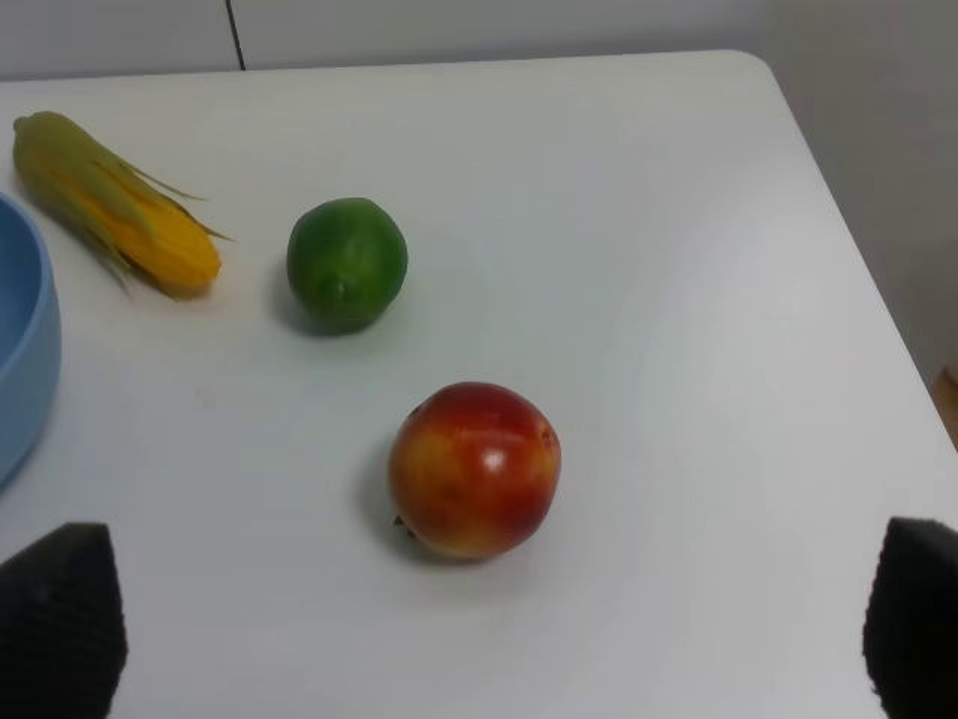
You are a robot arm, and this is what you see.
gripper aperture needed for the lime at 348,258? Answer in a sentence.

The real width of the lime at 348,258 is roughly 6.6 cm.

